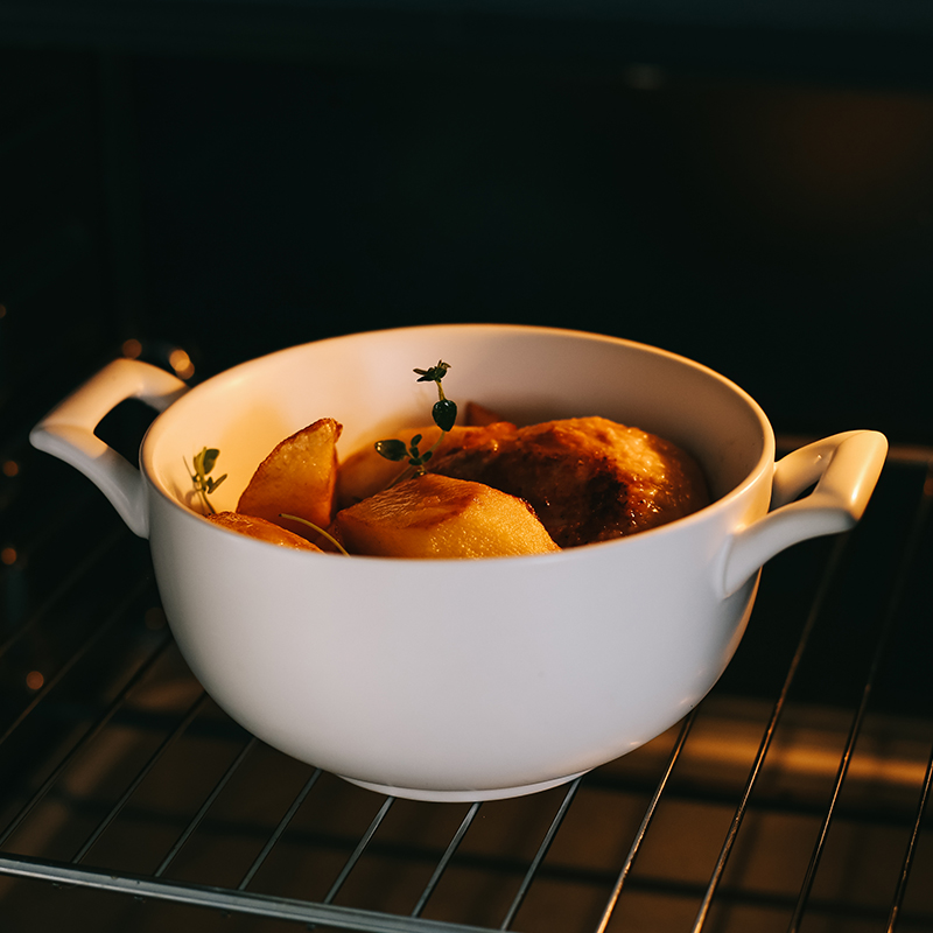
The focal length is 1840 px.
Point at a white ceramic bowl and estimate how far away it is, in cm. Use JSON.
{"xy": [457, 622], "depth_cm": 42.5}
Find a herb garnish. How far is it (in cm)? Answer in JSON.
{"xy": [440, 420], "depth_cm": 52.2}
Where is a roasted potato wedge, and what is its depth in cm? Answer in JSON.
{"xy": [441, 523], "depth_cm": 45.2}
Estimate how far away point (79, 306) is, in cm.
64.7
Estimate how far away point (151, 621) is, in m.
0.692
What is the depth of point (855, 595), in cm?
65.4
